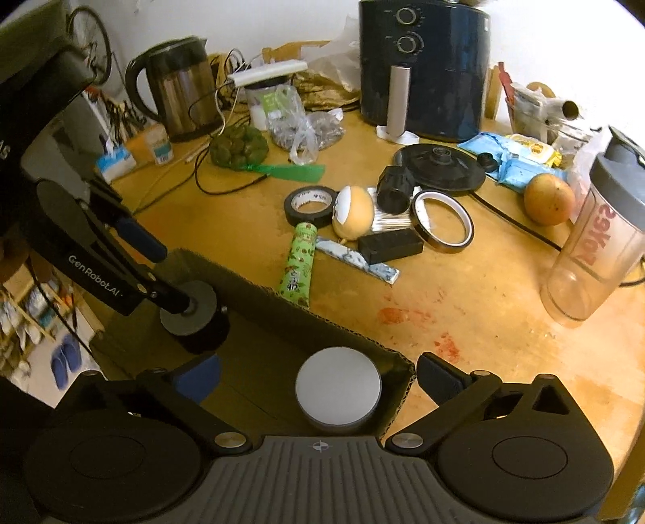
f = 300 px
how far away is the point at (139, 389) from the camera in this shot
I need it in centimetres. 7.3 cm
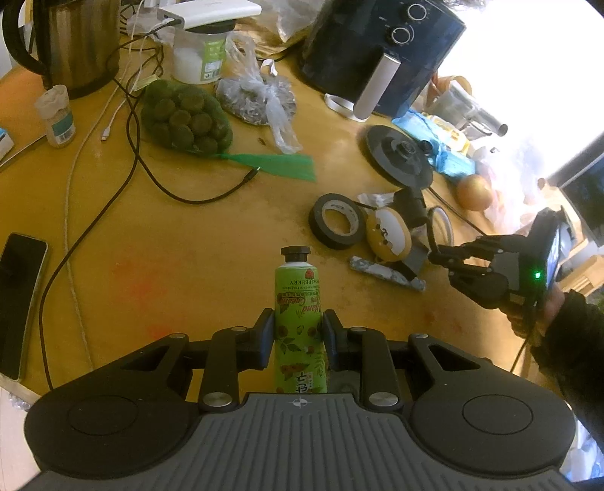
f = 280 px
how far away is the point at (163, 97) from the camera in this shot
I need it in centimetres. 30.3 cm
